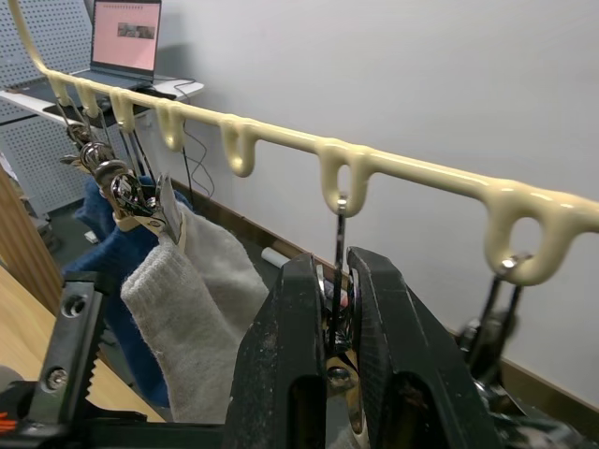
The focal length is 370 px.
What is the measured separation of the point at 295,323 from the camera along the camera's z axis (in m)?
0.068

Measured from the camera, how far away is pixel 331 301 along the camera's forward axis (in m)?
0.095

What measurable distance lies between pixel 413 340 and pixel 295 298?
2.3 centimetres

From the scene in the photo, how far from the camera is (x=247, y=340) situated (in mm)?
70

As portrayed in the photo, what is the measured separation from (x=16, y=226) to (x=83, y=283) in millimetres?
444

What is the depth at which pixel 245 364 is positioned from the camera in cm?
6.4

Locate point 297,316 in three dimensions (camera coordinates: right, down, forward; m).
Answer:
(0.000, 0.017, 0.070)

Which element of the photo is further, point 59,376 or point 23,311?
point 23,311

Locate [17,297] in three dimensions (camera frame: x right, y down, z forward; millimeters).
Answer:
(-322, 82, 421)

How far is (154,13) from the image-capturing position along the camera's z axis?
3.400ft

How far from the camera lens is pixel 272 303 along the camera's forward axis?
0.247 ft

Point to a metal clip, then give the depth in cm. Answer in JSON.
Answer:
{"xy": [339, 324], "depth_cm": 9.0}

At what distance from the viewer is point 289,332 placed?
0.217 ft

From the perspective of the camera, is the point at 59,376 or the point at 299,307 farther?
the point at 59,376

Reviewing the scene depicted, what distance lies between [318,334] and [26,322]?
443mm

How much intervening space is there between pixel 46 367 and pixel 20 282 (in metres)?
0.489

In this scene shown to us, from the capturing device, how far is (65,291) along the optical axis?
0.136 m
